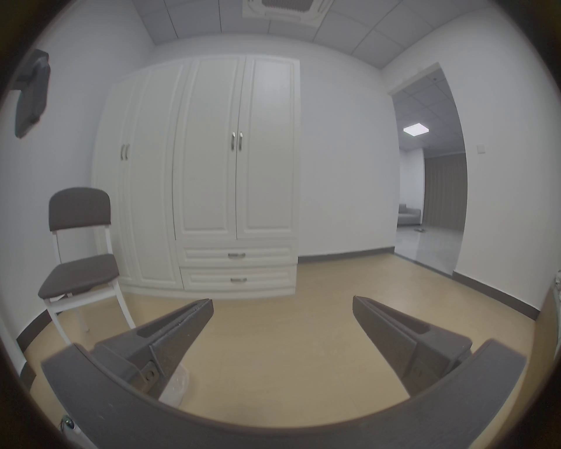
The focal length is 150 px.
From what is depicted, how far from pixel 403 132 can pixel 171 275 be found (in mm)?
5929

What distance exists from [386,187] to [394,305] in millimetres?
1494

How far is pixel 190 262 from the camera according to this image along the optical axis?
88.1 cm

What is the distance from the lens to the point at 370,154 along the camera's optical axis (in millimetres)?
1591

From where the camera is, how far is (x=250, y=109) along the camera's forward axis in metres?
0.799

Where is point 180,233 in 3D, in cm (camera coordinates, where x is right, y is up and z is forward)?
(-62.0, -5.1, 84.4)

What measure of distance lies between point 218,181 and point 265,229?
1.335ft

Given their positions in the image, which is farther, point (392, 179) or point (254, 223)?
point (392, 179)

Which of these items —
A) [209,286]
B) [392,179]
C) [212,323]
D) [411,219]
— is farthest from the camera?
[411,219]

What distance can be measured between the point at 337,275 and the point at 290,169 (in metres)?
1.055

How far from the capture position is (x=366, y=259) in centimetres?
172.0

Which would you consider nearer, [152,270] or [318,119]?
[152,270]

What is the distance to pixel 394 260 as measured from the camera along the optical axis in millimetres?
1619

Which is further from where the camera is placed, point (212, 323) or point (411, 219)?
point (411, 219)

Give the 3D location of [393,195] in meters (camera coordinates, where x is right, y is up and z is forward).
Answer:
(1.555, 0.406, 1.757)

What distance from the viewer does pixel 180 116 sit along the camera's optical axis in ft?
2.363

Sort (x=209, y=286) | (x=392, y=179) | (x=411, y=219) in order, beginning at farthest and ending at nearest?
(x=411, y=219)
(x=392, y=179)
(x=209, y=286)

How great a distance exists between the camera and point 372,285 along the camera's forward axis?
1.131 m

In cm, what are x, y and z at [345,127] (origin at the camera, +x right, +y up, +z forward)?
(76.0, 111.5, 147.6)

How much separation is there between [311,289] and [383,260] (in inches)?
46.18

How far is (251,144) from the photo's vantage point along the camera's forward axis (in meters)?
0.843

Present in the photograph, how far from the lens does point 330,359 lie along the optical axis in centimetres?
52.7

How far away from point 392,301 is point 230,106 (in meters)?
1.732
